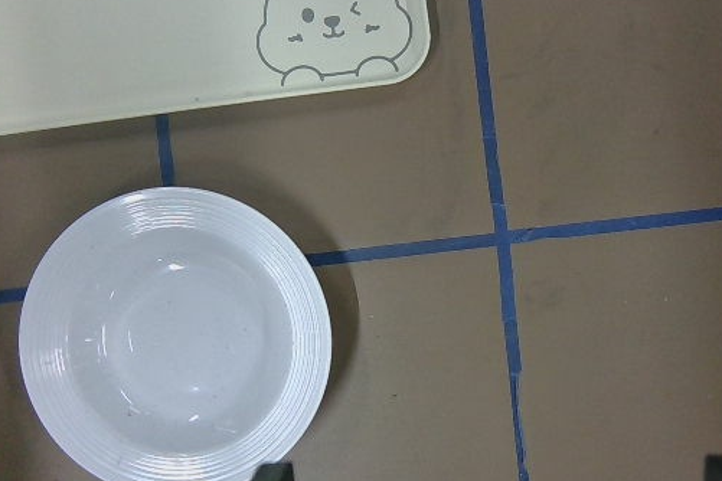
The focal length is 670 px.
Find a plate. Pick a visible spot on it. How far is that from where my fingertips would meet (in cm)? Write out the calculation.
Where the fingertips would meet: at (494, 473), depth ~ 16.0 cm
Plate: at (175, 321), depth ~ 50.1 cm
Ahead = object depth - fingertip depth = 50.1 - 16.0 = 34.1 cm
Right of the fingertips ~ -21.4 cm
Down from the fingertips ~ 1.0 cm
Straight-line distance = sqrt(ahead**2 + right**2 + down**2) = sqrt(34.1**2 + (-21.4)**2 + 1.0**2) = 40.3 cm
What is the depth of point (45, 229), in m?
0.508
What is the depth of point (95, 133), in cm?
50.5
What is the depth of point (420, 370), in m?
0.508
